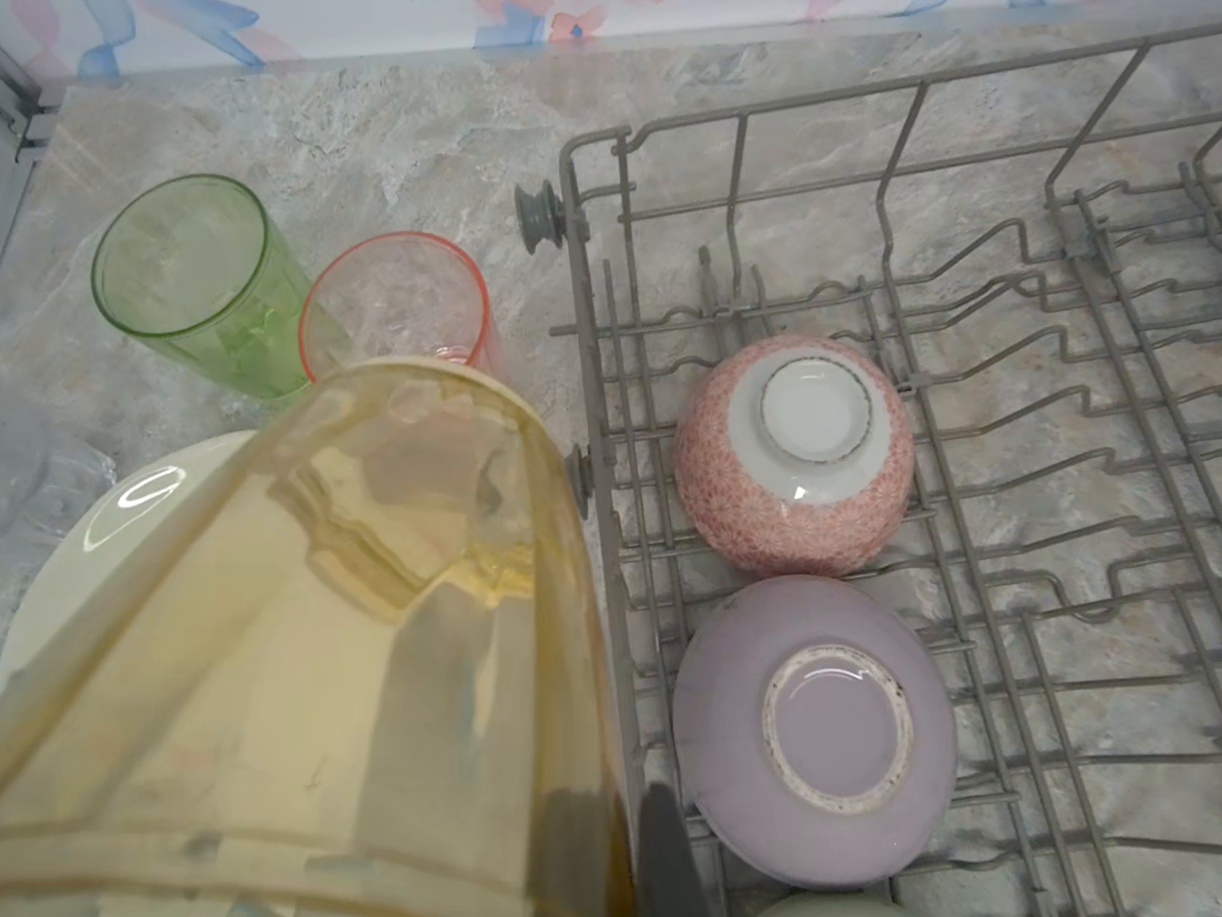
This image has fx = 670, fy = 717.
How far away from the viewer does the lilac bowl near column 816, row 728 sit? approximately 0.232 metres
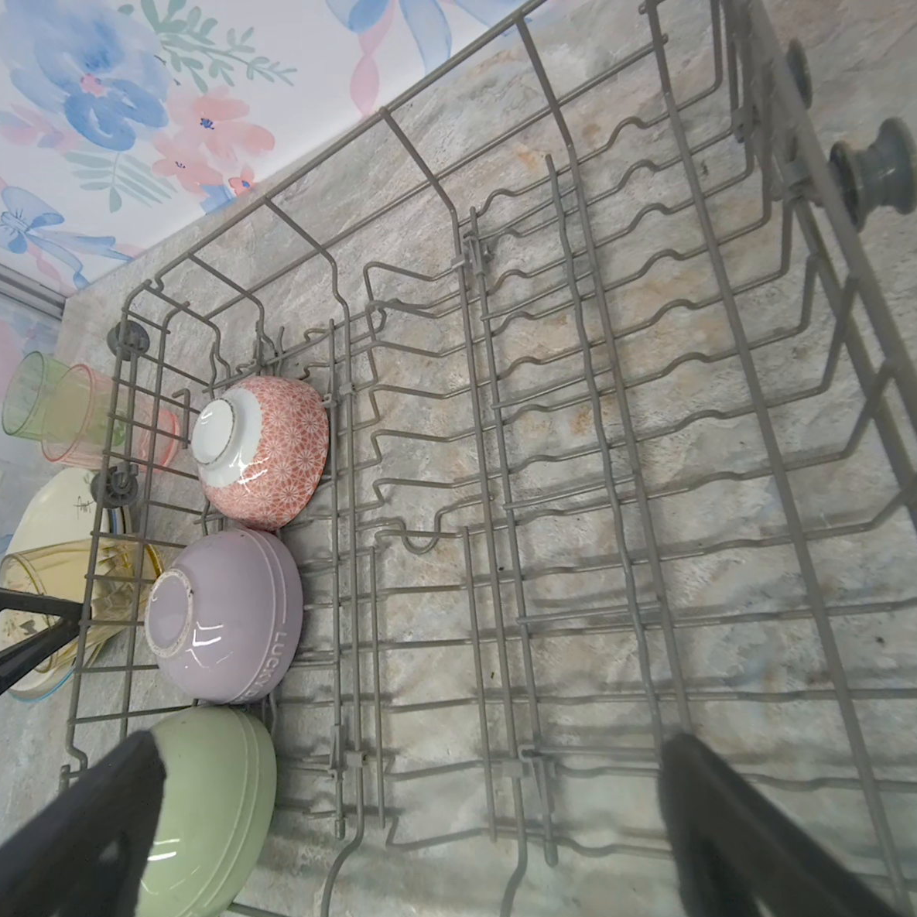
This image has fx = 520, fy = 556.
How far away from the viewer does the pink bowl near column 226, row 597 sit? approximately 0.327 metres
